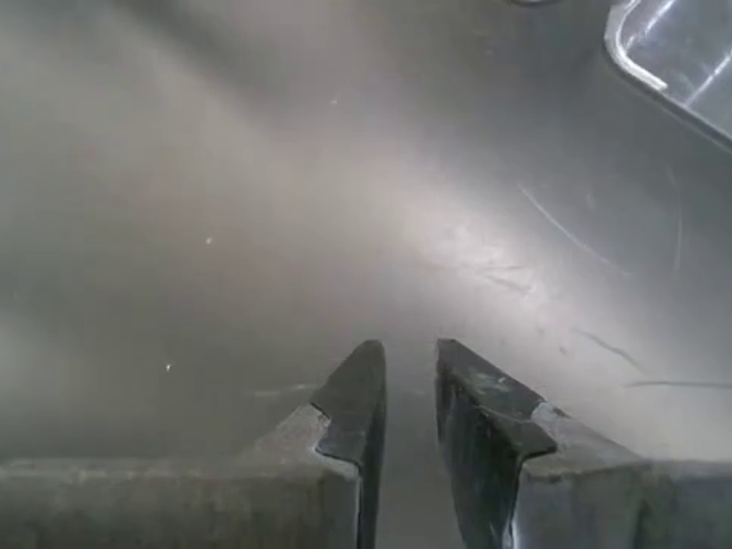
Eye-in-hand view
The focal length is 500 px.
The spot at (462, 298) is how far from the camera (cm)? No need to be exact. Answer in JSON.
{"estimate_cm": 22}

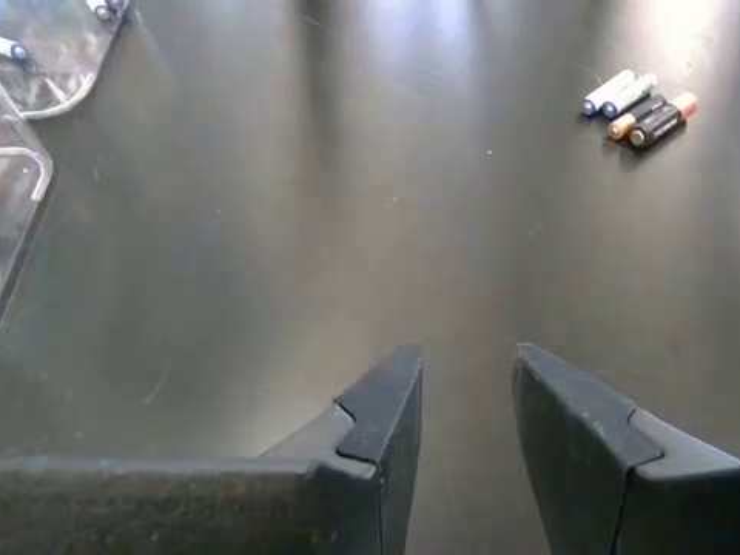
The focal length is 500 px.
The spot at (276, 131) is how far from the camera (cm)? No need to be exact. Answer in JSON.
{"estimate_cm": 31}

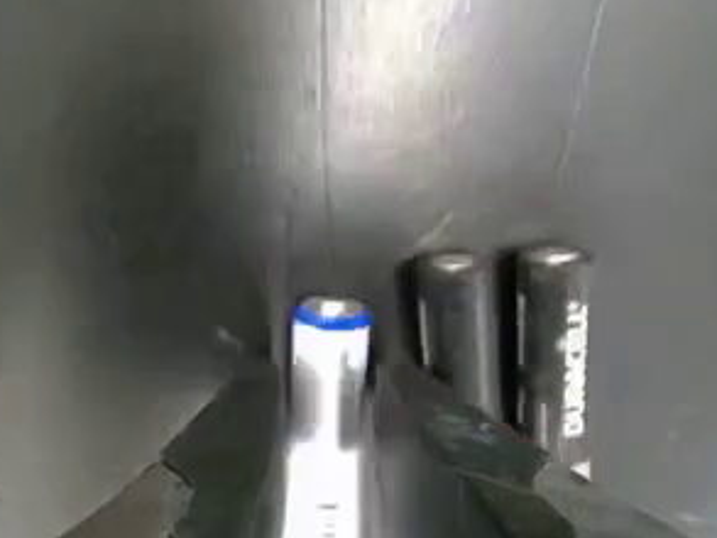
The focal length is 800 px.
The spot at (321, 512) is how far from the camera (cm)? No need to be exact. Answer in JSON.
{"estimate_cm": 12}

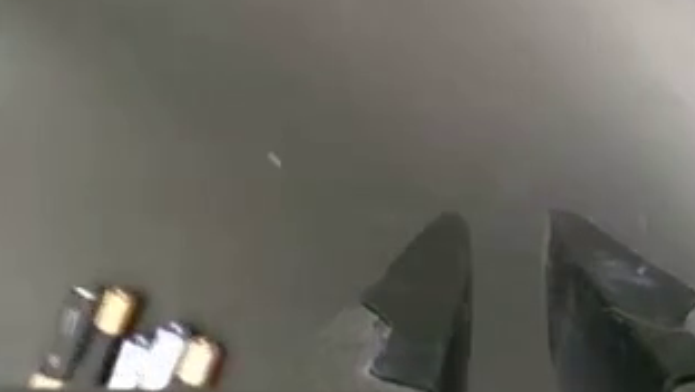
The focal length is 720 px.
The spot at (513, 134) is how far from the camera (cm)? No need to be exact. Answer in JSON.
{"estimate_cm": 24}

